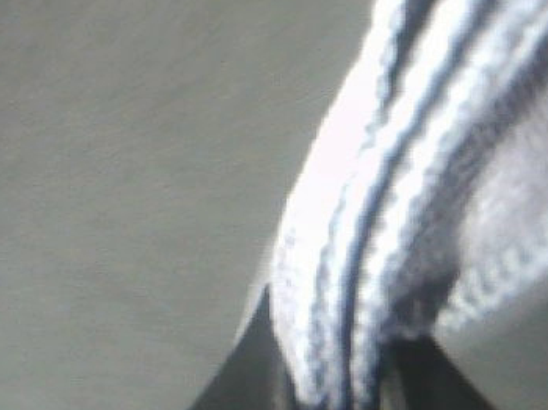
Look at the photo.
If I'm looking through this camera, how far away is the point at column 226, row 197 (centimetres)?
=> 38.5
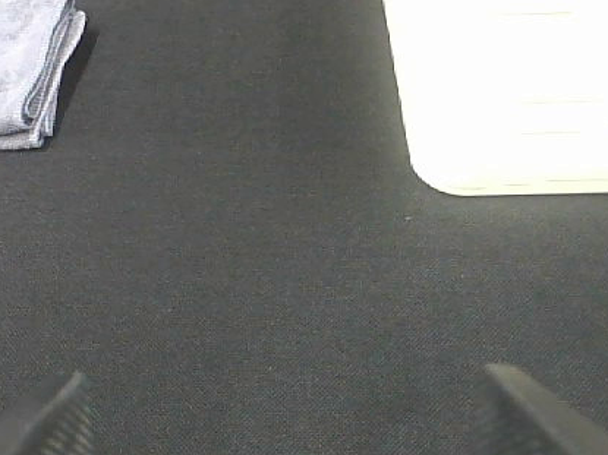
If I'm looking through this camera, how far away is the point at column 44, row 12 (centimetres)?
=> 56.8
